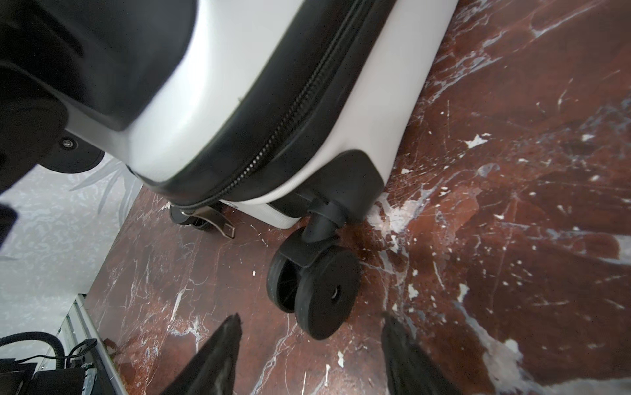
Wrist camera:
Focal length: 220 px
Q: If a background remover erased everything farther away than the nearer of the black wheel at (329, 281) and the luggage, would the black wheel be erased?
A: Yes.
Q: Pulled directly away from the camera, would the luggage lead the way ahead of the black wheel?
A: No.
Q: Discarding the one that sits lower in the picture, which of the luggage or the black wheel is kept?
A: The luggage.
